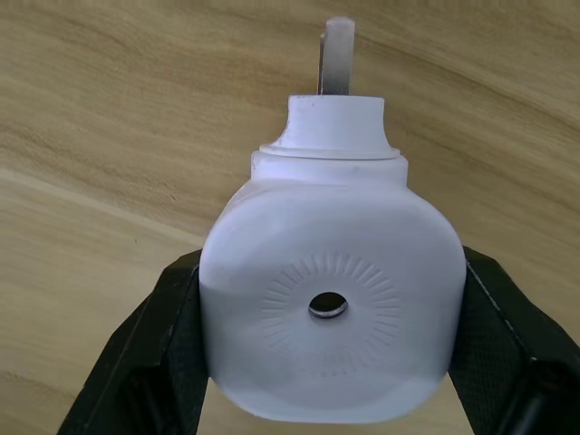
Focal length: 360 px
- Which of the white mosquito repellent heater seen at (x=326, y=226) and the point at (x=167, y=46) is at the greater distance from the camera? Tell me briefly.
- The point at (x=167, y=46) sits farther back.
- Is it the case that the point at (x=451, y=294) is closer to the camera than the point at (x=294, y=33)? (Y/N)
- Y
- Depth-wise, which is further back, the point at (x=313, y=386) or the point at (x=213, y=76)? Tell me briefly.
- That's the point at (x=213, y=76).
